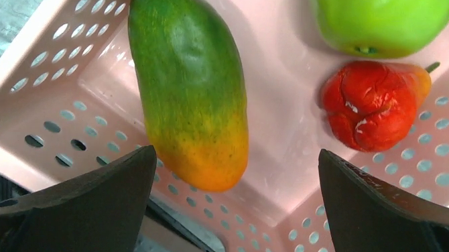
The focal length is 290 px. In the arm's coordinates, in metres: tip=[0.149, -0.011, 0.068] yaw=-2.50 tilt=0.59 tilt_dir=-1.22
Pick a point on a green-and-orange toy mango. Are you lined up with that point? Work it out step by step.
Green-and-orange toy mango: at (185, 53)
Going straight down, the gripper lands at: (235, 149)
Offset right in the image ≈ -0.023 m
Offset up in the image ≈ 0.051 m
Image right, in the arm's axes = (cos(yaw), sin(yaw)) = (cos(-2.50), sin(-2.50)) = (-0.801, -0.598)
Image up, in the arm's axes = (-sin(yaw), cos(yaw)) = (0.598, -0.801)
Move = offset right × image right + offset up × image up = -0.023 × (-0.801, -0.598) + 0.051 × (0.598, -0.801) = (0.049, -0.027) m
New position = tip + move = (0.149, -0.011) + (0.049, -0.027) = (0.198, -0.038) m
Distance to move = √(0.049² + (-0.027)²) = 0.056 m
Lined up (within 0.02 m)? 0.056 ≥ 0.02, so no
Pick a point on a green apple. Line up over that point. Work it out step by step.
Green apple: at (386, 1)
Going straight down, the gripper lands at: (235, 149)
Offset right in the image ≈ 0.064 m
Offset up in the image ≈ 0.074 m
Image right, in the arm's axes = (cos(yaw), sin(yaw)) = (cos(-2.50), sin(-2.50)) = (-0.801, -0.598)
Image up, in the arm's axes = (-sin(yaw), cos(yaw)) = (0.598, -0.801)
Move = offset right × image right + offset up × image up = 0.064 × (-0.801, -0.598) + 0.074 × (0.598, -0.801) = (-0.007, -0.098) m
New position = tip + move = (0.149, -0.011) + (-0.007, -0.098) = (0.142, -0.109) m
Distance to move = √((-0.007)² + (-0.098)²) = 0.098 m
Lined up before moving (within 0.02 m)? 0.098 ≥ 0.02, so no
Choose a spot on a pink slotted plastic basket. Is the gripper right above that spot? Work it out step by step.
Pink slotted plastic basket: at (54, 112)
Going straight down, the gripper lands at: (235, 149)
Offset right in the image ≈ -0.095 m
Offset up in the image ≈ 0.018 m
Image right, in the arm's axes = (cos(yaw), sin(yaw)) = (cos(-2.50), sin(-2.50)) = (-0.801, -0.598)
Image up, in the arm's axes = (-sin(yaw), cos(yaw)) = (0.598, -0.801)
Move = offset right × image right + offset up × image up = -0.095 × (-0.801, -0.598) + 0.018 × (0.598, -0.801) = (0.087, 0.042) m
New position = tip + move = (0.149, -0.011) + (0.087, 0.042) = (0.236, 0.031) m
Distance to move = √(0.087² + 0.042²) = 0.097 m
Lined up (within 0.02 m)? 0.097 ≥ 0.02, so no
